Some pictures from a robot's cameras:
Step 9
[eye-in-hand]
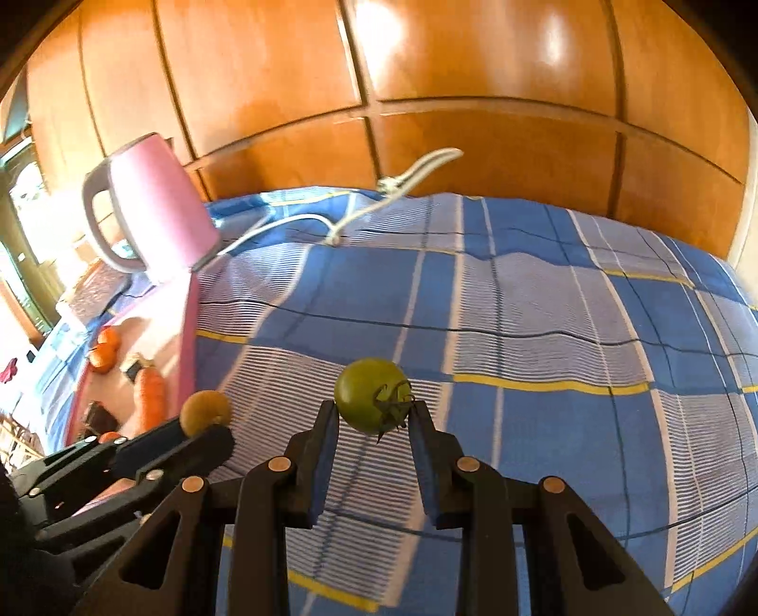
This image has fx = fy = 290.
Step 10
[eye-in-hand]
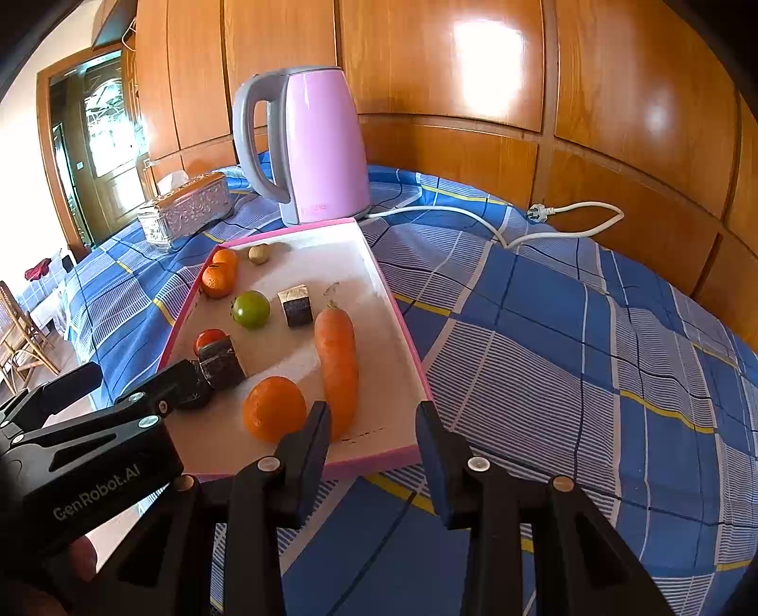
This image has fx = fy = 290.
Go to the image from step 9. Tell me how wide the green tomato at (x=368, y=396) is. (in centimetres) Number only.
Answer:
3.1
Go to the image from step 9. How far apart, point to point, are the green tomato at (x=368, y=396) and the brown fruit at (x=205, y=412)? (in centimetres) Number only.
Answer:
8.2
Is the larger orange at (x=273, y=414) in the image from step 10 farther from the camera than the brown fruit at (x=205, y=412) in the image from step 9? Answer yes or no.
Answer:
yes
